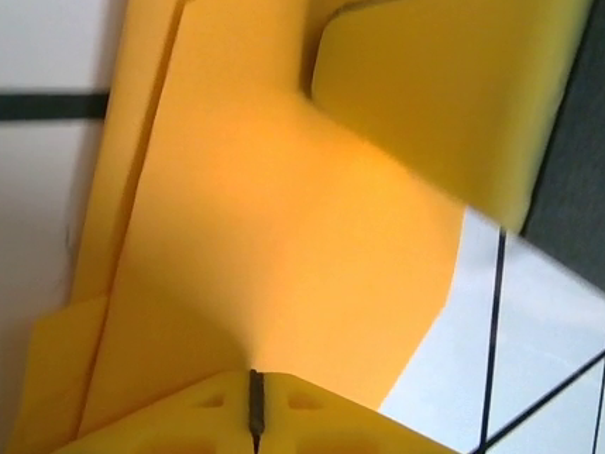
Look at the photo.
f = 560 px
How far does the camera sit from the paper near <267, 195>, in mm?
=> 92
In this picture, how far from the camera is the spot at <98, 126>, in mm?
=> 70
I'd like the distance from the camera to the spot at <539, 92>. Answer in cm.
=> 6.8
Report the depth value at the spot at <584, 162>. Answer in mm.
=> 70
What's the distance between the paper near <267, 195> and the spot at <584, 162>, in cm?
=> 4.5
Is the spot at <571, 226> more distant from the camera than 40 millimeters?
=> Yes.
